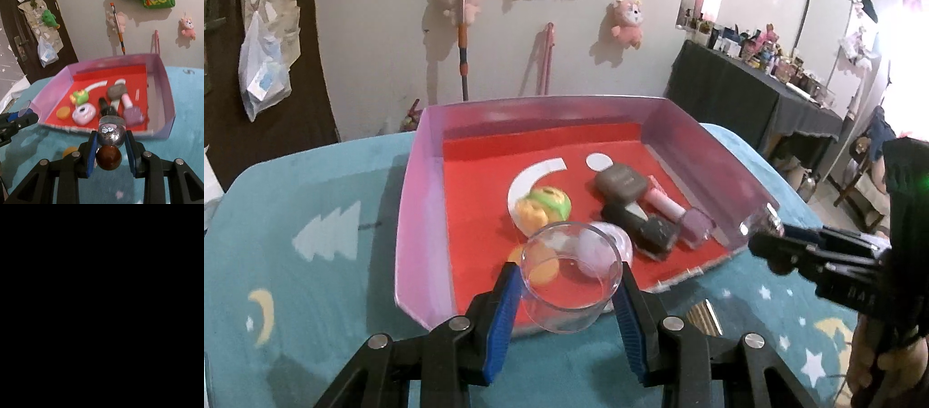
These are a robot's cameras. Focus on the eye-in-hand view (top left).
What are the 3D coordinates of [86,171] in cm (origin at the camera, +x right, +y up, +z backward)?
(-1.1, -4.6, -6.2)

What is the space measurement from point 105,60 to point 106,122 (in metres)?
0.256

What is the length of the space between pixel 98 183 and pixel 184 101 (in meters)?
0.235

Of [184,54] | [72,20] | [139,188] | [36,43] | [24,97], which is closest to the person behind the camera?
[139,188]

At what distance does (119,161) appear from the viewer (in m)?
0.093

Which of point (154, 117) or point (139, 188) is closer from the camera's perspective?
point (139, 188)

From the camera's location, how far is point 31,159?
0.199 metres

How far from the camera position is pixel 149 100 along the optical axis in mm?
228

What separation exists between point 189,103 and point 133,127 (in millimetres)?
140

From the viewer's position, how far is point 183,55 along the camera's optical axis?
3.001 ft

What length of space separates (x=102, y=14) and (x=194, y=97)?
1226mm

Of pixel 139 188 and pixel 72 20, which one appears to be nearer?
pixel 139 188

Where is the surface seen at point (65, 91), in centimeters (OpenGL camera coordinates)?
(-12.5, 3.6, -36.5)

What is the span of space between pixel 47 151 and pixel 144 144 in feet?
0.662

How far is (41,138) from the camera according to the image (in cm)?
24.1

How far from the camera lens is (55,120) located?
267mm

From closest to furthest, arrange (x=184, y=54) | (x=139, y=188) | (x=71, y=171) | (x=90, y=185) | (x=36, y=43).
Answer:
(x=71, y=171), (x=139, y=188), (x=90, y=185), (x=36, y=43), (x=184, y=54)

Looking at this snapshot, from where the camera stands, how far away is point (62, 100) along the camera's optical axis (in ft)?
1.098

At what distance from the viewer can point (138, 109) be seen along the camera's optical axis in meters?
0.192

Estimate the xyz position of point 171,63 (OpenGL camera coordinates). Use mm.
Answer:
(813, 473, -1050)

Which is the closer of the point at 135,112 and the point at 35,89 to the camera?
the point at 135,112

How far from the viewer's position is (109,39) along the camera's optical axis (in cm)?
112.5

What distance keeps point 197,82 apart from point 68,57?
54.26 inches
